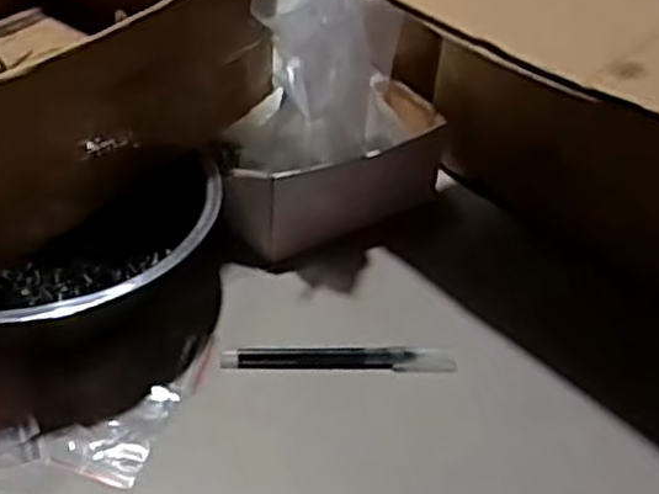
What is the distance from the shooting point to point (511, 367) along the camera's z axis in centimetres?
51.7

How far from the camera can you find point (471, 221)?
64.2cm

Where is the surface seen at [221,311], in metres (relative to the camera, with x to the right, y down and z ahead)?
(-0.072, 0.041, 0.543)

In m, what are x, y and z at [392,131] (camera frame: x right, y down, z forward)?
(0.039, -0.080, 0.612)

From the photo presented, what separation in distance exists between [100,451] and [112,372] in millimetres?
56

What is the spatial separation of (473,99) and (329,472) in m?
0.326

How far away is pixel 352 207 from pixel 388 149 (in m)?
0.045

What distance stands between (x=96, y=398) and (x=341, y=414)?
5.43 inches

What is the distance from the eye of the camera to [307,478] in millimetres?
453

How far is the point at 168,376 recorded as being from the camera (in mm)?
492

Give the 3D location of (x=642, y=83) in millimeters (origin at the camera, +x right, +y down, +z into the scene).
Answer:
(147, -80, 450)

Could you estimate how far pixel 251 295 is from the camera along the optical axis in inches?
22.02

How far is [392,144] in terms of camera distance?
610 mm

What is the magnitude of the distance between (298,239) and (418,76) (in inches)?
7.39

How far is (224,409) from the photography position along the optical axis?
1.558 ft

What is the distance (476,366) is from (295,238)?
14.7 centimetres

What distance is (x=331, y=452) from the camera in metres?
0.468

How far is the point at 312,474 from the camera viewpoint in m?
0.456
